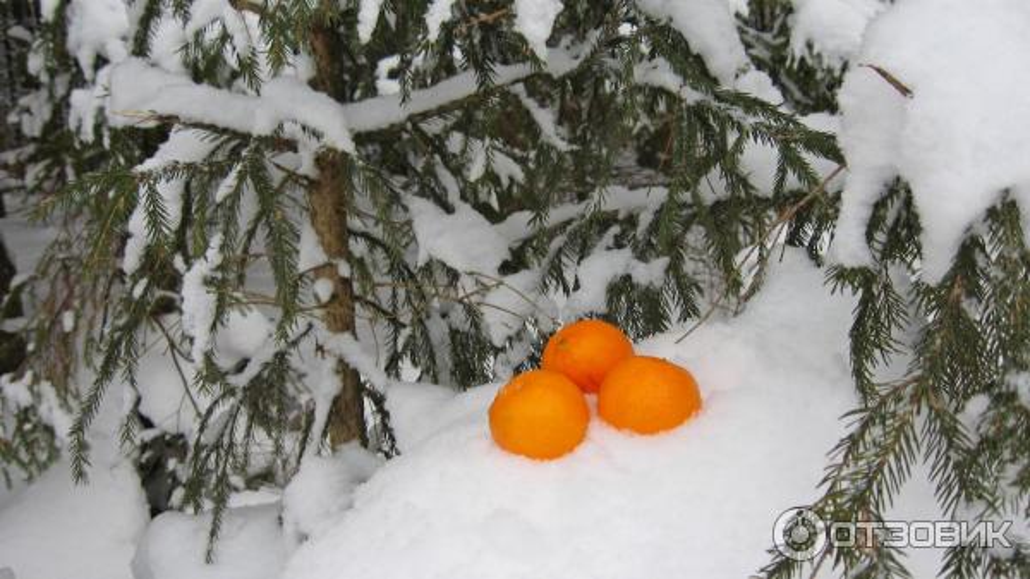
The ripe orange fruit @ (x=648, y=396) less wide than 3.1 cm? No
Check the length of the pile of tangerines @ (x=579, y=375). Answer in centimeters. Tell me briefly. Around 13.4 cm, longest side.
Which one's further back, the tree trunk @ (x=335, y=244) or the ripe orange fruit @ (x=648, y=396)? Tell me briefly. Farther: the tree trunk
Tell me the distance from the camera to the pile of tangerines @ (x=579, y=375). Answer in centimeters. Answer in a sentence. I'd say 81.8 cm.
